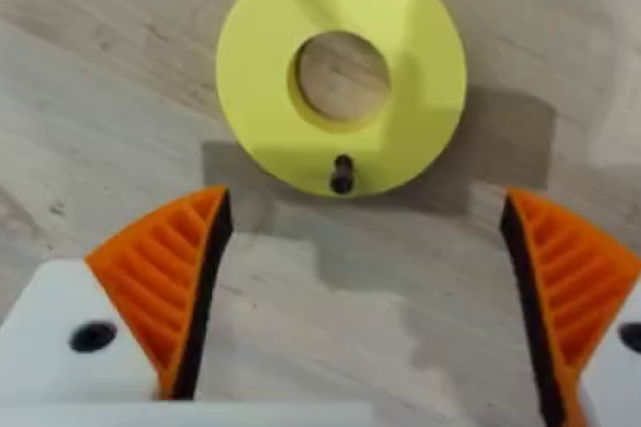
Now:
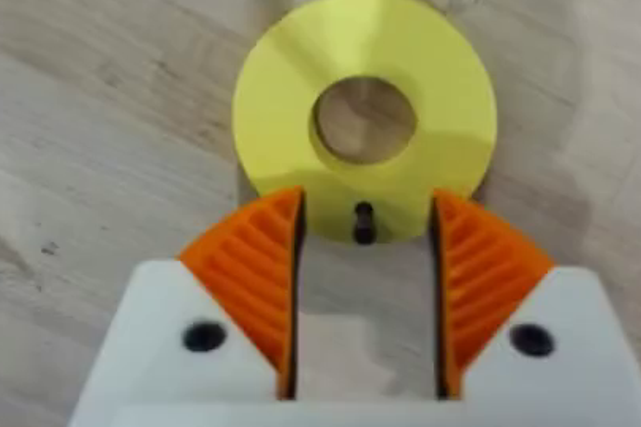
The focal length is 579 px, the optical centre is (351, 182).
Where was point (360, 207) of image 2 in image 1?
[339, 160]
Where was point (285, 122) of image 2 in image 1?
[265, 78]
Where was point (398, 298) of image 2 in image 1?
[384, 252]
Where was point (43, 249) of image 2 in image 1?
[51, 208]
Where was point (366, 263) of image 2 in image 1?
[352, 218]
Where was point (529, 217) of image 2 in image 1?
[507, 170]
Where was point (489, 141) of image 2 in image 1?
[461, 92]
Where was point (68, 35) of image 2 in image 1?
[66, 3]
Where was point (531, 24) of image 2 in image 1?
out of view
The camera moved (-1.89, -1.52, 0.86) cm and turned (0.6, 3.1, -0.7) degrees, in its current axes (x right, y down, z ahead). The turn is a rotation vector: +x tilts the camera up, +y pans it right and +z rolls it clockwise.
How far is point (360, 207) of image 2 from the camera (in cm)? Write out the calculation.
In image 1: (339, 160)
Lens distortion: small
Corrected for the turn = (339, 160) rotated by (-0.6, -3.1, 0.7) degrees = (308, 166)
Parallax in x = 308 - 360 = -52 px
Pixels from centre = 308 - 351 = -43 px
Depth = (focal length * move right - pixels from centre * move ahead) / parallax = (579 * (-1.89) - (-43) * 0.86) / (-52) = (-1094.31 - (-36.98)) / (-52) = -1057.33 / (-52) = 20.3 cm
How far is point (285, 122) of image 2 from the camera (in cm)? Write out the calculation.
In image 1: (265, 78)
Lens distortion: small
Corrected for the turn = (265, 78) rotated by (-0.6, -3.1, 0.7) degrees = (234, 82)
Parallax in x = 234 - 285 = -51 px
Pixels from centre = 234 - 351 = -117 px
Depth = (focal length * move right - pixels from centre * move ahead) / parallax = (579 * (-1.89) - (-117) * 0.86) / (-51) = (-1094.31 - (-100.62)) / (-51) = -993.69 / (-51) = 19.5 cm
